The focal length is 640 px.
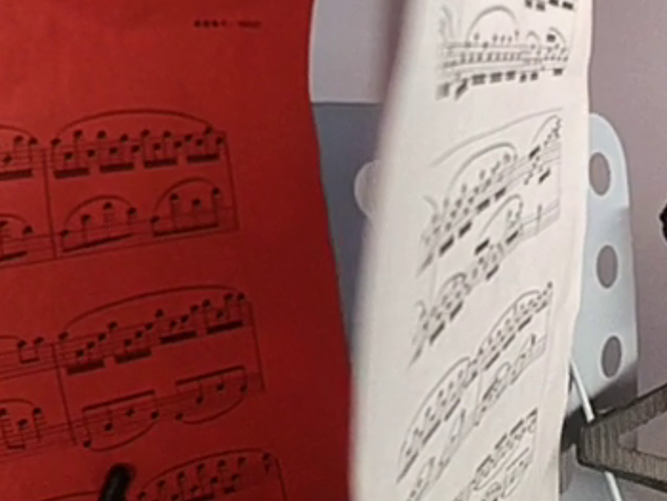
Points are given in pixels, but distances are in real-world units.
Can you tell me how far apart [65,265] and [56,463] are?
5.0cm

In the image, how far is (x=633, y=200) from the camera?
0.724 meters

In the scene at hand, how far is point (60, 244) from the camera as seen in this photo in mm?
145

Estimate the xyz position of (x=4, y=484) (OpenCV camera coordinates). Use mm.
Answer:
(-81, 59, 138)

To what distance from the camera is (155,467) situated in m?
0.159

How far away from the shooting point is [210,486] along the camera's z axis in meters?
0.168

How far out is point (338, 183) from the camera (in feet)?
0.631

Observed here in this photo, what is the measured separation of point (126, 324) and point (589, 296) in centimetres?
19.5

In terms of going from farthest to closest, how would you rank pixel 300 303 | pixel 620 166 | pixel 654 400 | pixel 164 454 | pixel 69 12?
pixel 620 166 → pixel 654 400 → pixel 300 303 → pixel 164 454 → pixel 69 12

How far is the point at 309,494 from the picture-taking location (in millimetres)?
183

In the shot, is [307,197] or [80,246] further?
[307,197]

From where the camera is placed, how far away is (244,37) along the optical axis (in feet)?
0.548

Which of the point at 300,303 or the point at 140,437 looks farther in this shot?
the point at 300,303

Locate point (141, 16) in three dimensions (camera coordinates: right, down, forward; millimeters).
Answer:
(-49, -59, 151)

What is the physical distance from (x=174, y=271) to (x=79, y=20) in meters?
0.068

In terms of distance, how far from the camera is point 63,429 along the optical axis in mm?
146

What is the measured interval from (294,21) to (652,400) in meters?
0.191

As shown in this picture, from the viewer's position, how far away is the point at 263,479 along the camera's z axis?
0.175m

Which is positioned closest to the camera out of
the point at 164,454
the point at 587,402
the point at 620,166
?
the point at 164,454

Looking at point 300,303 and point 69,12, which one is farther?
point 300,303

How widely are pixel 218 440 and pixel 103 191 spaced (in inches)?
2.87

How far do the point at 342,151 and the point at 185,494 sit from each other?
0.110 meters

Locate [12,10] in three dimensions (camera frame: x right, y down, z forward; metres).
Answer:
(-0.076, -0.055, 0.130)
